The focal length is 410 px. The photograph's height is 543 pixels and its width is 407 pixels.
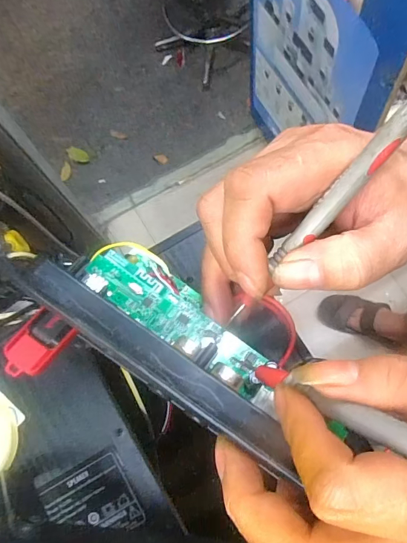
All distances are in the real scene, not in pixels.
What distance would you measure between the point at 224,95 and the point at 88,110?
1.903 ft

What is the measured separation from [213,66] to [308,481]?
2.024 meters

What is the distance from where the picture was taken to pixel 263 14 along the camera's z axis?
3.701ft

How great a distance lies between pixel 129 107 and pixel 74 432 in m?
1.868

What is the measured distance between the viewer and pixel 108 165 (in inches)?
71.69

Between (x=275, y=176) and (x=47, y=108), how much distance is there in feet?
6.815

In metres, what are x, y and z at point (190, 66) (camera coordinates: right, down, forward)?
(-0.035, -0.870, 1.969)

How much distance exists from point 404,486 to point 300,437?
0.116ft

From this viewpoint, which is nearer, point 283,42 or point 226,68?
point 283,42

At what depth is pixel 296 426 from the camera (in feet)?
0.442

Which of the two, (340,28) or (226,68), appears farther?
(226,68)

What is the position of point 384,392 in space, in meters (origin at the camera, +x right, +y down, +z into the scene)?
(0.064, 0.043, 0.133)

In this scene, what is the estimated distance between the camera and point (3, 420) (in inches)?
9.62

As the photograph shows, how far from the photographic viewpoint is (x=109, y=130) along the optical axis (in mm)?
1893

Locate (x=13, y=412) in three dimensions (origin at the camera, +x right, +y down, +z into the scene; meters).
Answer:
(-0.109, 0.085, 0.246)

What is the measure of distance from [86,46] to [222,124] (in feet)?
2.562

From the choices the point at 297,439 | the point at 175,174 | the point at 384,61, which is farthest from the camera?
the point at 175,174

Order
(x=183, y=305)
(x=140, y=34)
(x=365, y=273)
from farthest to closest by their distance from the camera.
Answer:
1. (x=140, y=34)
2. (x=183, y=305)
3. (x=365, y=273)

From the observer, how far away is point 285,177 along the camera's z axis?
166 mm

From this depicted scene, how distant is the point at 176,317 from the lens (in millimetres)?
208

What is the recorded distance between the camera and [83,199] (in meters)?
1.742

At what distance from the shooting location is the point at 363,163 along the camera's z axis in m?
0.166

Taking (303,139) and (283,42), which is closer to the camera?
(303,139)
